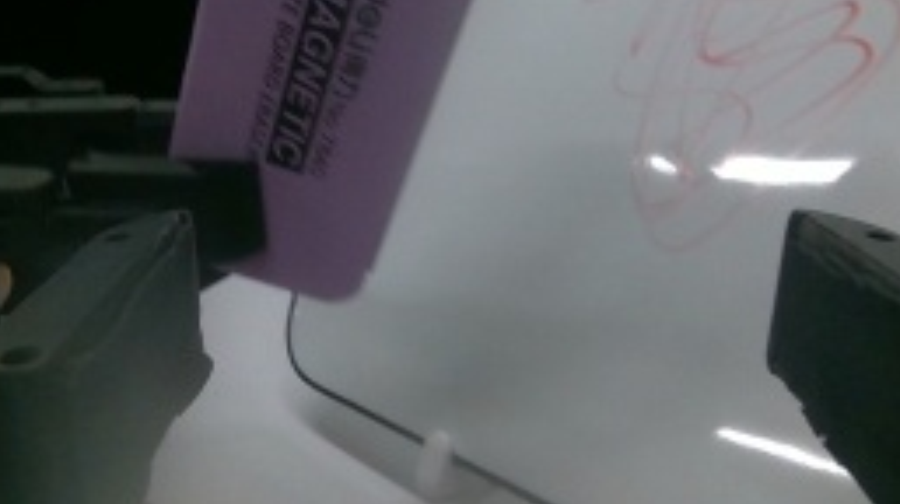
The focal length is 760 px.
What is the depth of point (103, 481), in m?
0.073
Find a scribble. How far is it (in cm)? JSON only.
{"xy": [765, 12], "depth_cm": 22.9}
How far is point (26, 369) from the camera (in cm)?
6.5
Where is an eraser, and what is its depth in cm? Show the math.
Position in the image: (351, 29)
Edges: (199, 9), (450, 57)
Span in the image = √((450 − 199)² + (57 − 9)²) = 256 px
True span ≈ 5.0 cm
Depth = focal length × true span ÷ span in the image = 760 × 5.0 ÷ 256 = 14.8 cm
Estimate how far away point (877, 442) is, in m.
0.076
